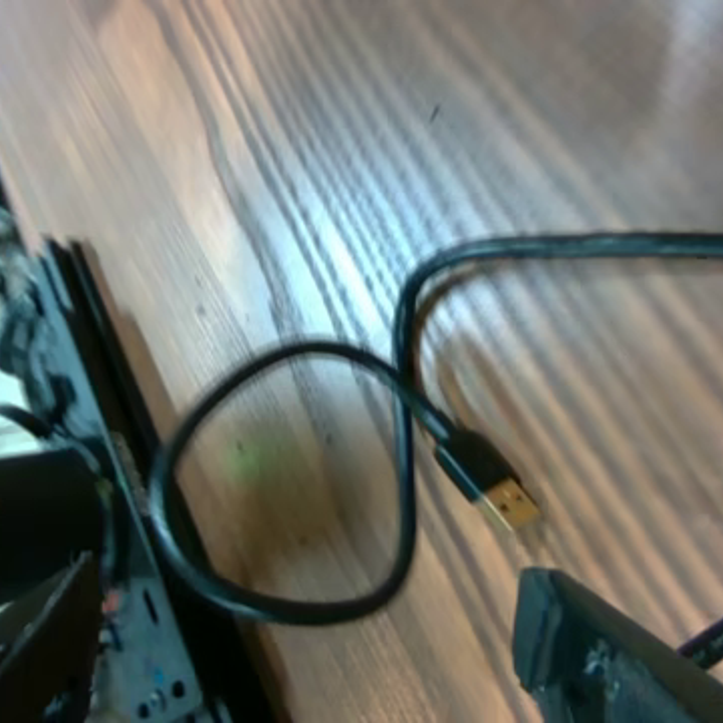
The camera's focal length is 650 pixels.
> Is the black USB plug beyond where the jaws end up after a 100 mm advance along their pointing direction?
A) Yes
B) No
B
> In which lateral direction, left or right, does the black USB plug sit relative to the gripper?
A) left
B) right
B
